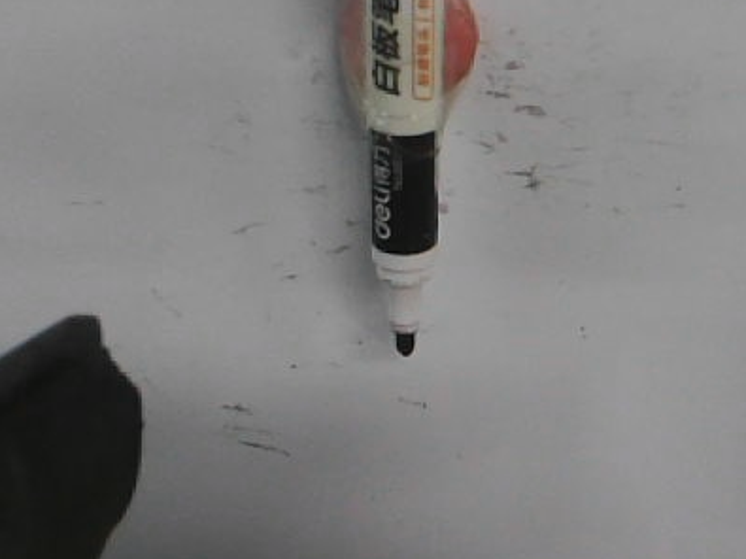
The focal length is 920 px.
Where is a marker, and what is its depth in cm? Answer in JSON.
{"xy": [408, 33], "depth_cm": 17.8}
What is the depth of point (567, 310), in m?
0.229
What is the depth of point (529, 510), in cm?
25.1
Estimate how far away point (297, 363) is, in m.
0.239
